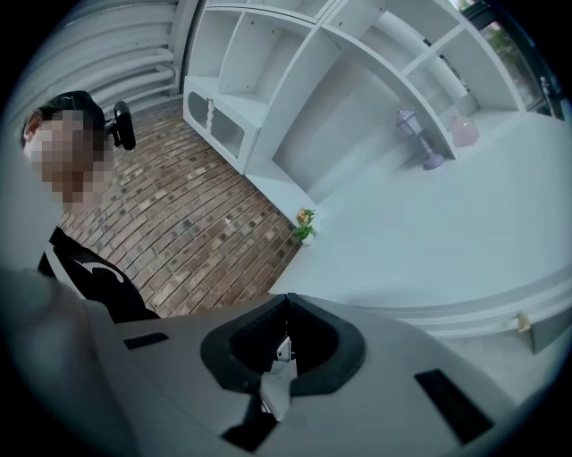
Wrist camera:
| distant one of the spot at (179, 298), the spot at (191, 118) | The spot at (191, 118) |
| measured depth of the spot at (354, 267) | 28.1cm |
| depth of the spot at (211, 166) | 75.4cm |
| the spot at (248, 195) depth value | 81.2cm |
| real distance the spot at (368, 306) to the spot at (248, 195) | 80.0cm |
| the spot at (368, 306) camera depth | 18.0cm |
